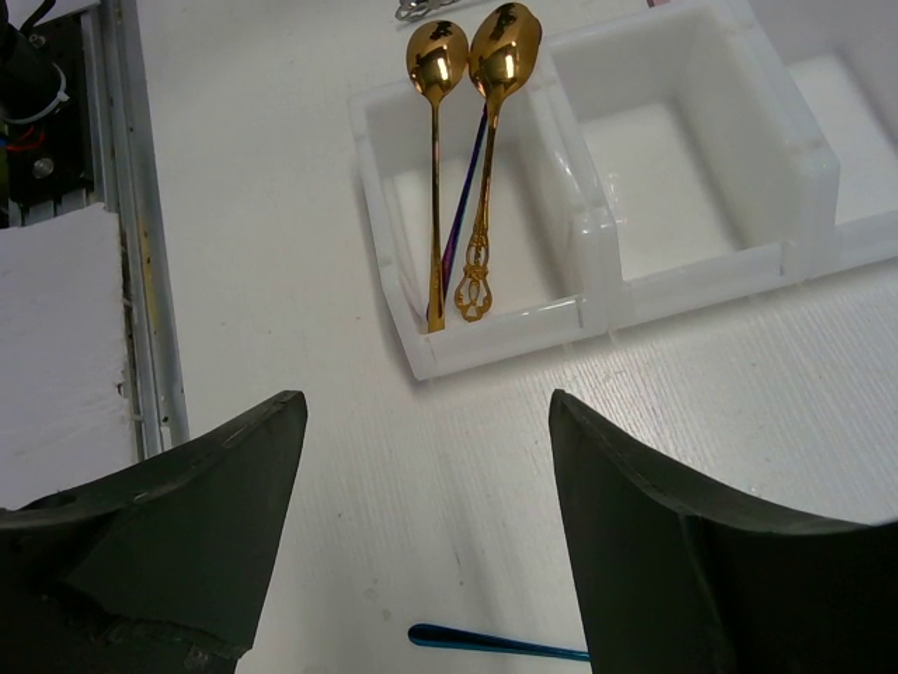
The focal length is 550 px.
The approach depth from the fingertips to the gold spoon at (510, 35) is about 27.4 cm.
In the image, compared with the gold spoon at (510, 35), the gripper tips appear lower.
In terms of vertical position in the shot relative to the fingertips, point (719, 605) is further down.
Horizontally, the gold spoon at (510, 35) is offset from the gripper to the right.
